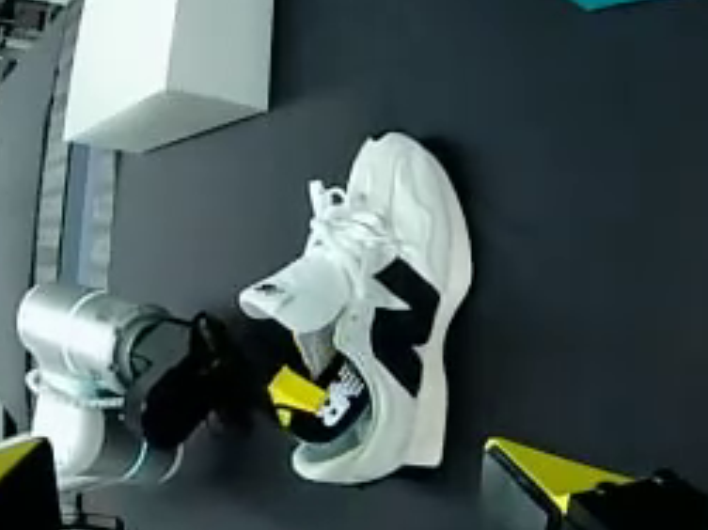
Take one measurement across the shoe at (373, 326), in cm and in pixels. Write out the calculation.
True size ≈ 24.2 cm
Edges: (328, 187), (419, 466)
Size in pixels = √((419 − 328)² + (466 − 187)²) = 293 px
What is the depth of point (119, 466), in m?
0.601
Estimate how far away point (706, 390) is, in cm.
29.6
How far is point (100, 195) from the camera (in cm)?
115.5
